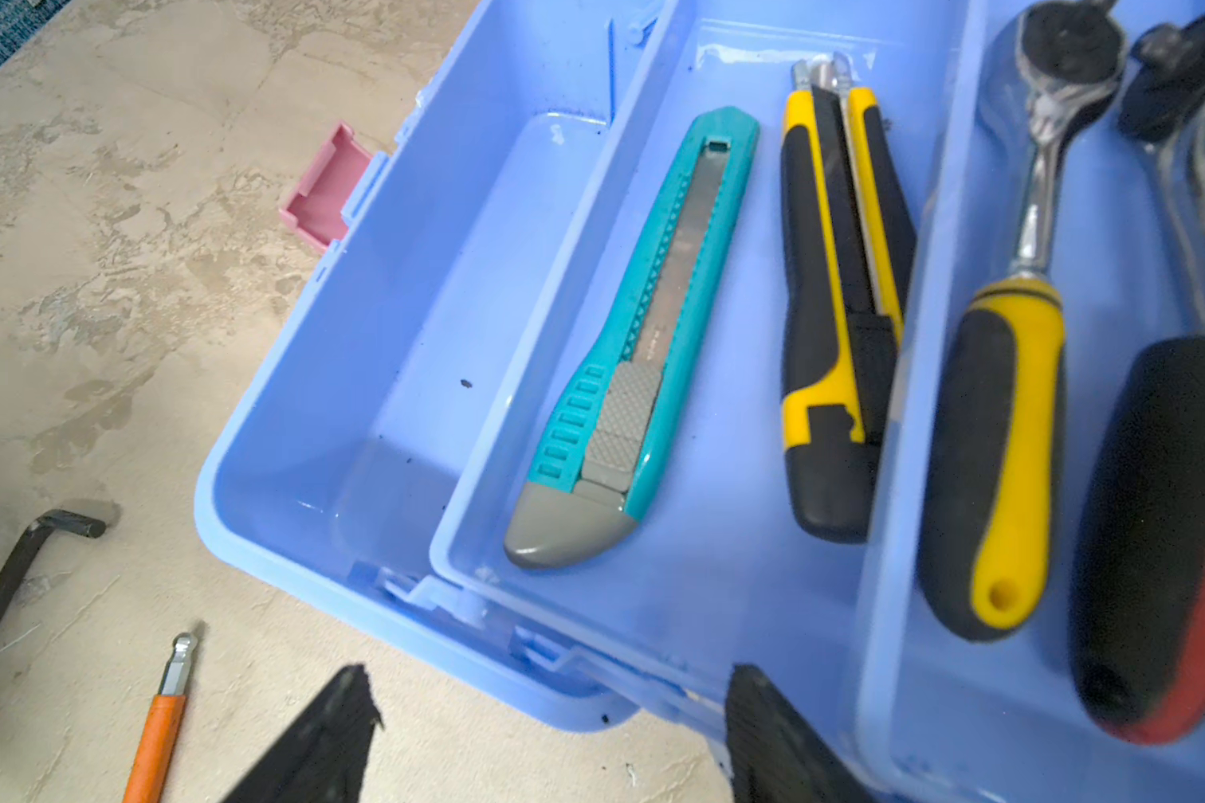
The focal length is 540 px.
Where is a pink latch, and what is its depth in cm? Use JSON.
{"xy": [326, 187], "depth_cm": 22.6}
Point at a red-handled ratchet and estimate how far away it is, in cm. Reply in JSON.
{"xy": [1183, 522], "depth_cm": 8.6}
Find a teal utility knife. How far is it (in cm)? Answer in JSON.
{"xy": [637, 357], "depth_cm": 15.5}
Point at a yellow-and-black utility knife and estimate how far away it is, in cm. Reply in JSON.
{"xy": [834, 299], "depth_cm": 14.8}
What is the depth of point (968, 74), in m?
0.12
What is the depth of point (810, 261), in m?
0.16
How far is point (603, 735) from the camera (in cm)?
19.5
